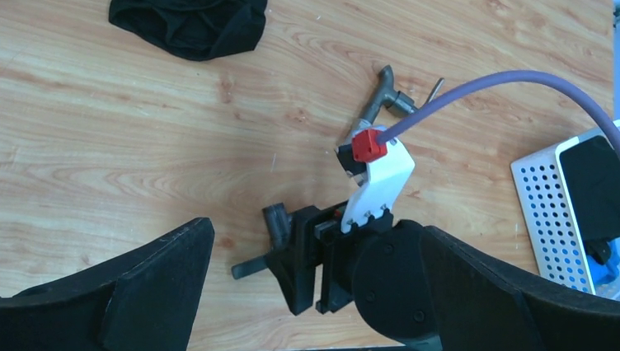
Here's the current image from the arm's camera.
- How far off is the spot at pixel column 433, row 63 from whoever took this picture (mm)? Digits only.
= 532
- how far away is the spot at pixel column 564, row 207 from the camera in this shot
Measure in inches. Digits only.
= 20.0
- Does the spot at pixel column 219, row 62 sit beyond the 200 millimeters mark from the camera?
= Yes.
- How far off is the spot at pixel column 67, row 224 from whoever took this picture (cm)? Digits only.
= 33.0
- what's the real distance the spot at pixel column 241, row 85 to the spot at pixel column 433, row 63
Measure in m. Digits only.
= 0.296
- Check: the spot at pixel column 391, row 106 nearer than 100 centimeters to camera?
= Yes.
